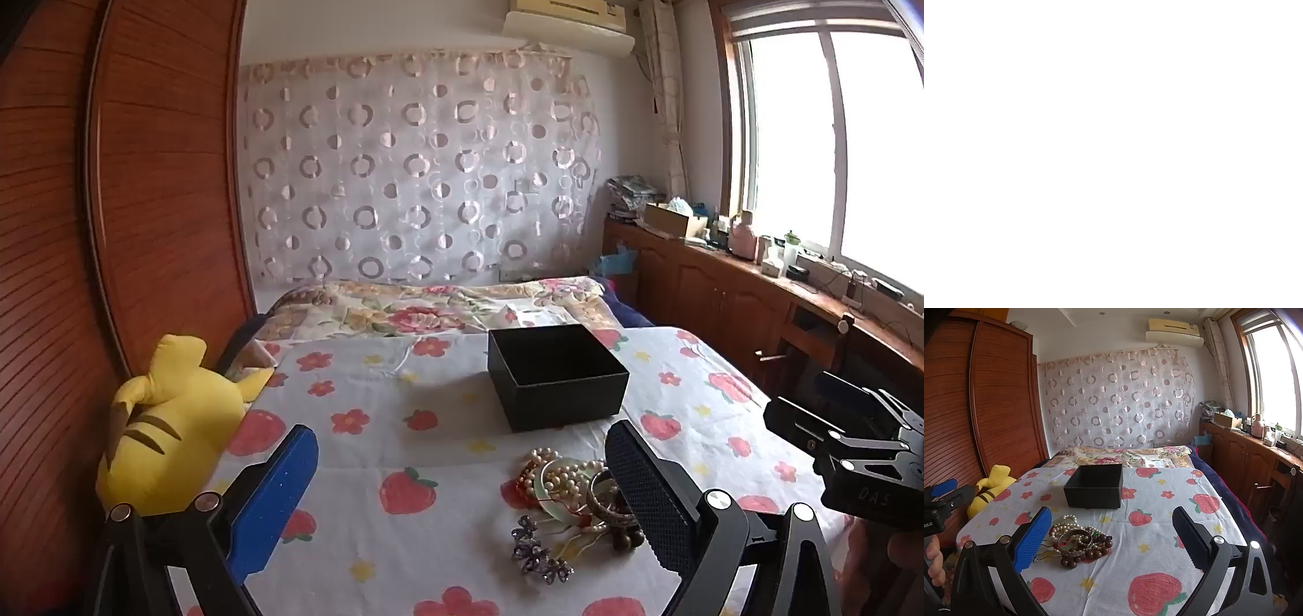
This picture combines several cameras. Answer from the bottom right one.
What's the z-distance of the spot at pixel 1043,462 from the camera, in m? I'd say 1.332 m.
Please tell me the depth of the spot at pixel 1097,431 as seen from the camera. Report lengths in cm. Approximately 222.2 cm.
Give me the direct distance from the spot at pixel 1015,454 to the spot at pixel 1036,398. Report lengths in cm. About 63.6 cm.
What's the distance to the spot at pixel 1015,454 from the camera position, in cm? The depth is 101.1 cm.
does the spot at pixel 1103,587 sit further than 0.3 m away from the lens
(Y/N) N
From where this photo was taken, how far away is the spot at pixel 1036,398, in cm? Around 126.1 cm.
